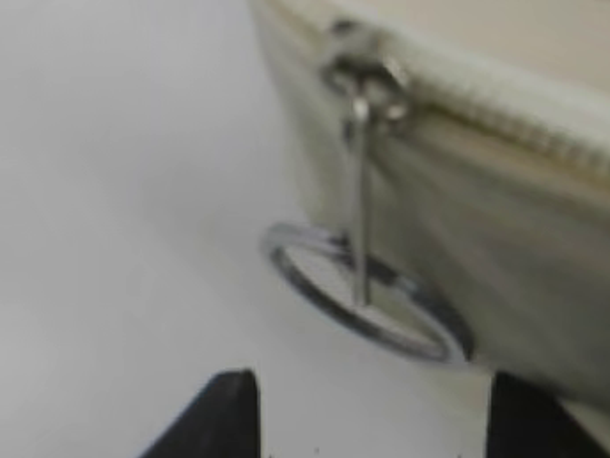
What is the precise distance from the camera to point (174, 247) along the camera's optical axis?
0.692ft

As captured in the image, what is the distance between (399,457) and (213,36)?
0.404 ft

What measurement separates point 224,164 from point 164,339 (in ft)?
0.15

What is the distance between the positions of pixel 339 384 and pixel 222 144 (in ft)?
0.23

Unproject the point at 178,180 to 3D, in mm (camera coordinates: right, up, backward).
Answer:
(-32, 12, -219)

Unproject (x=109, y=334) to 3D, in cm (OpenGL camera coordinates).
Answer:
(-4.5, -2.4, -20.4)

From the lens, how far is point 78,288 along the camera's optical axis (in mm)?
210

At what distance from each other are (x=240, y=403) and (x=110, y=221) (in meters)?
0.12

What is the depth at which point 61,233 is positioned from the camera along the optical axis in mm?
218

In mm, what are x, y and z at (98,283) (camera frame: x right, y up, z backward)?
(-49, -13, -210)

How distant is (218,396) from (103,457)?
0.10 m

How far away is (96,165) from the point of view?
226mm

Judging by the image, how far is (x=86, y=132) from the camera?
231 mm

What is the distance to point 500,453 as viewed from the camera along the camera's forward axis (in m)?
0.11

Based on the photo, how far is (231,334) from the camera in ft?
0.65

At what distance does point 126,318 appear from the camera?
205 millimetres

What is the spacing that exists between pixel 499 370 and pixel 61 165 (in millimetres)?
146

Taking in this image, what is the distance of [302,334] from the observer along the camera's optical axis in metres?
0.20
